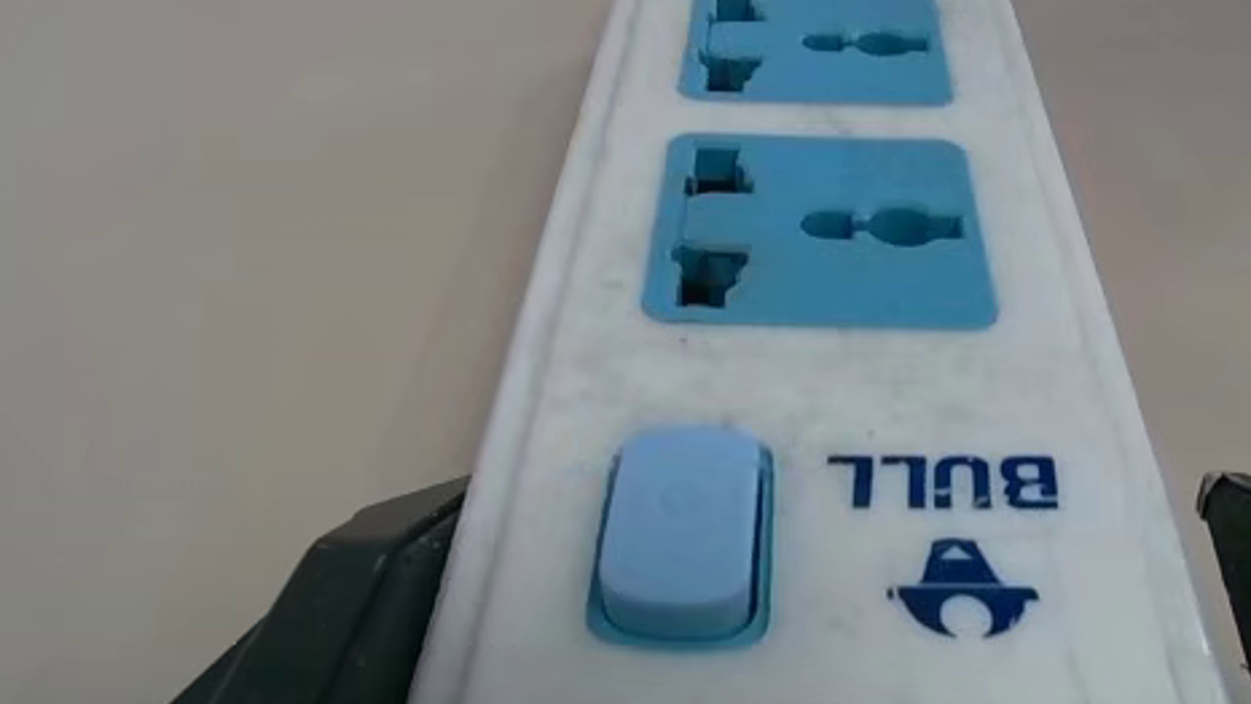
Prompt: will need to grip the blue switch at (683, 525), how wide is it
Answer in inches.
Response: 0.4 in

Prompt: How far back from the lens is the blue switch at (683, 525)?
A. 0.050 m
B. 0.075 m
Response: B.

